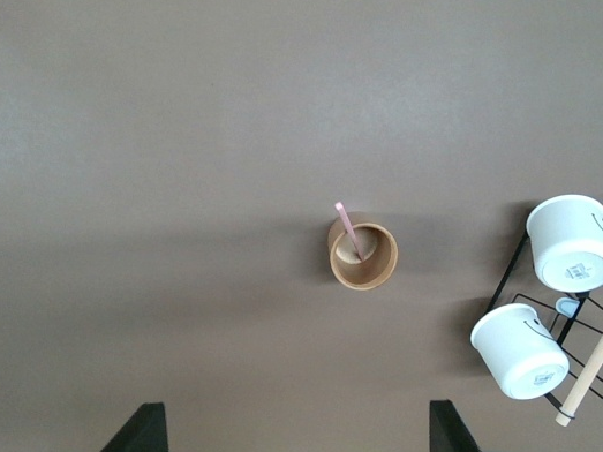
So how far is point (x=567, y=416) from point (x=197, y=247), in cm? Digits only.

52.5

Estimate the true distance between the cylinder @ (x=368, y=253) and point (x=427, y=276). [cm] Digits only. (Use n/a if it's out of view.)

10.3

